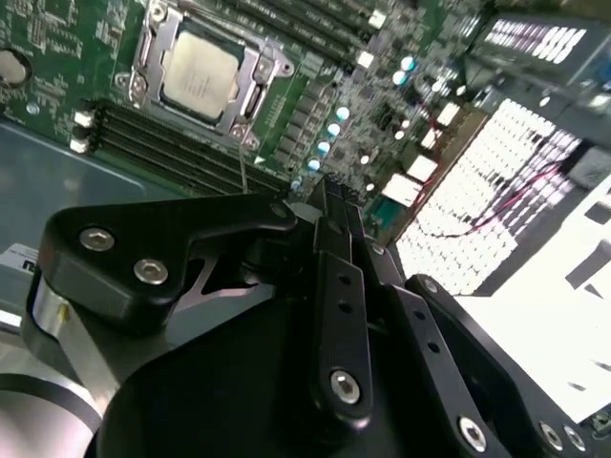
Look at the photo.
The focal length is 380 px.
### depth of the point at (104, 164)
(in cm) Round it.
28cm

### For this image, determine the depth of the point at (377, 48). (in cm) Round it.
22cm

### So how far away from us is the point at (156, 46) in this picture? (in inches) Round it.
9in

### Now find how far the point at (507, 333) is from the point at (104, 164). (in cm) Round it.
40cm

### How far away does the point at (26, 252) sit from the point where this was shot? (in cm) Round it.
19cm

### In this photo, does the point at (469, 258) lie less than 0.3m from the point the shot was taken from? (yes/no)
Yes

